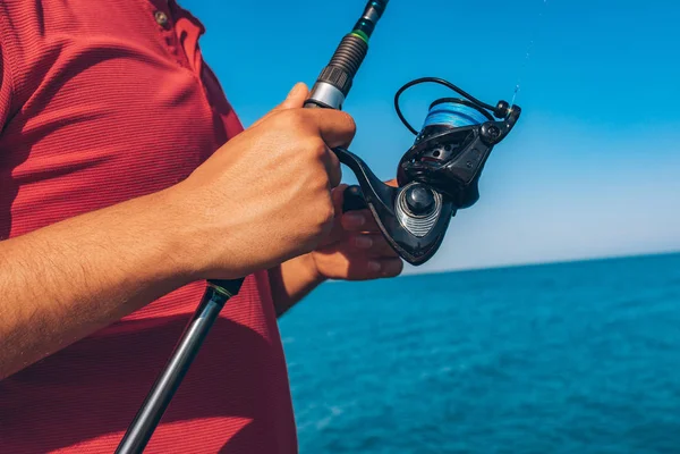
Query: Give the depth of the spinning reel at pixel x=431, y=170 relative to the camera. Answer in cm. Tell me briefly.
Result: Close to 58.0 cm.
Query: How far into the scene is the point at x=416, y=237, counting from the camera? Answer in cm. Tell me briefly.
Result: Depth: 55.1 cm.
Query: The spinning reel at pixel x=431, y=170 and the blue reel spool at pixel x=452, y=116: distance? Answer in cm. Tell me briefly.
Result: Straight line: 5.1 cm.
